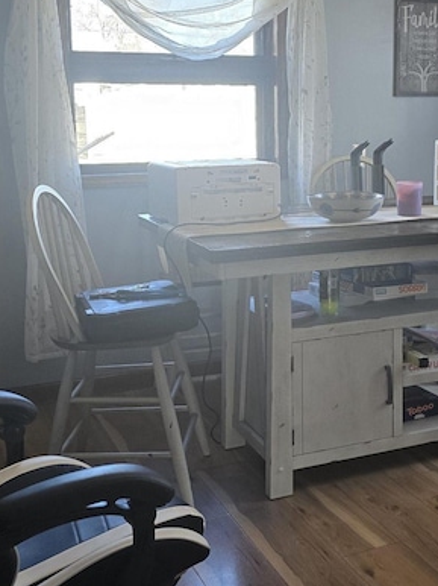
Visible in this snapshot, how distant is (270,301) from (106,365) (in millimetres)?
1523

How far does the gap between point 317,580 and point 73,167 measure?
6.73 feet

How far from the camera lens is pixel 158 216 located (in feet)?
9.97

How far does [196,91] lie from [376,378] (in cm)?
179

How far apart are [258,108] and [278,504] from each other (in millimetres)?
2025

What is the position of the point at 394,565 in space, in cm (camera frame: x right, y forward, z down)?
(49, 236, 75)

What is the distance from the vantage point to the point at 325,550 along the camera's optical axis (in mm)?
2464

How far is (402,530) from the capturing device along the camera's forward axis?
255 cm

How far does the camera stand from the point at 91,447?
10.7ft

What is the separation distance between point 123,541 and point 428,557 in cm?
113

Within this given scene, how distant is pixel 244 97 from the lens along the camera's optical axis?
4025 mm

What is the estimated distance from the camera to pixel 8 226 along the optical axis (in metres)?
3.67

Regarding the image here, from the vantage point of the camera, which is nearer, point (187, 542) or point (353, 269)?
point (187, 542)

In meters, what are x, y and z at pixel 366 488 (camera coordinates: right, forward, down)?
(0.49, 2.84, 0.65)

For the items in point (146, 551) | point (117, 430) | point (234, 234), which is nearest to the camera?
point (146, 551)

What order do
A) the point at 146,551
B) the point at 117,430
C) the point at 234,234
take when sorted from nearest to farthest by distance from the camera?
the point at 146,551, the point at 234,234, the point at 117,430

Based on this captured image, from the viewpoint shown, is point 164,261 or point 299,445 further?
point 164,261

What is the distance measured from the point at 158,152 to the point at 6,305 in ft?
3.15

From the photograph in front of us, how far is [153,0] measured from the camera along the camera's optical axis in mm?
3633

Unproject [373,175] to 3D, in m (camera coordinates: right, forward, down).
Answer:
(0.59, 3.15, -0.45)

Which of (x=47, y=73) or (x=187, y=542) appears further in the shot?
(x=47, y=73)

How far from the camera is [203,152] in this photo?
13.1 ft

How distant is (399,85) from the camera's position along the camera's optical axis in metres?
4.19
